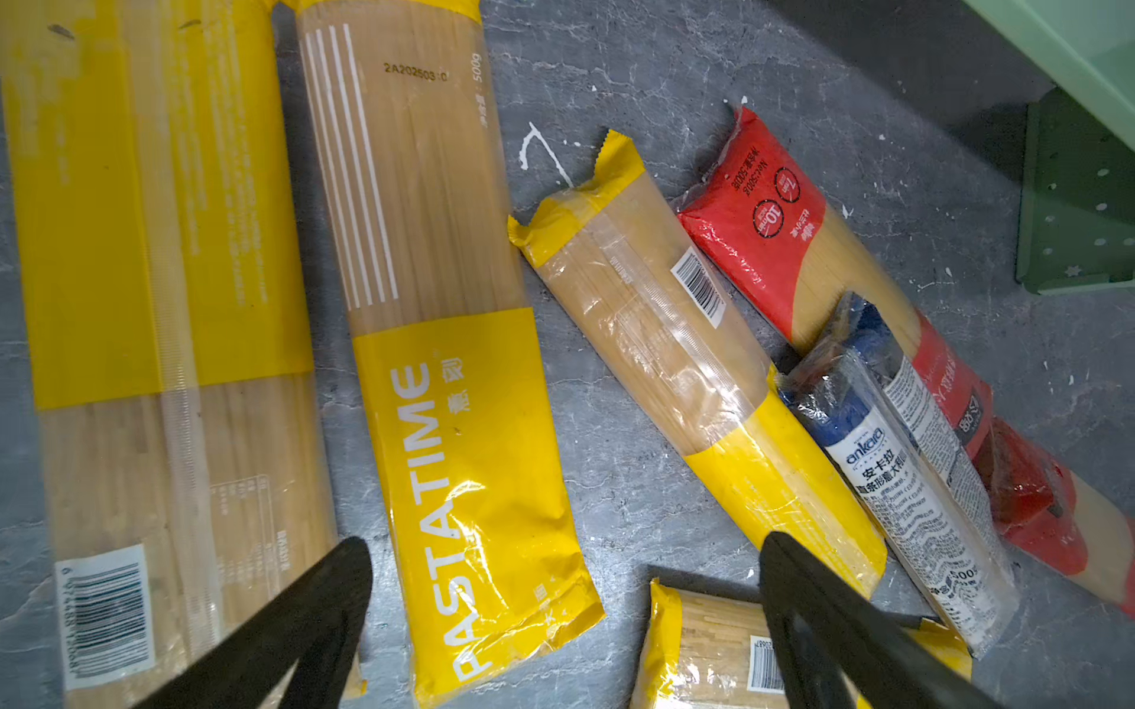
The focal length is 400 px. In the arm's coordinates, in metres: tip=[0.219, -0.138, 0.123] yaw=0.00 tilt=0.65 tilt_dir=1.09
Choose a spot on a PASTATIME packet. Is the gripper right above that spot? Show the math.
PASTATIME packet: at (479, 467)
Where the gripper would land: (499, 481)
Gap right in the picture ≈ -0.009 m
Gap up in the picture ≈ 0.006 m
Picture right, in the arm's axes = (cos(yaw), sin(yaw)) = (cos(0.00), sin(0.00)) = (1.000, 0.000)
Picture up, in the arm's axes = (-sin(yaw), cos(yaw)) = (0.000, 1.000)
Move = gap right · picture right + gap up · picture up = -0.009 · (1.000, 0.000) + 0.006 · (0.000, 1.000) = (-0.009, 0.006) m
Goal = tip + move = (0.219, -0.138) + (-0.009, 0.006) = (0.210, -0.132) m
Length of the move = √((-0.009)² + 0.006²) = 0.011 m
Lined up (within 0.02 m)? 0.011 < 0.02, so yes
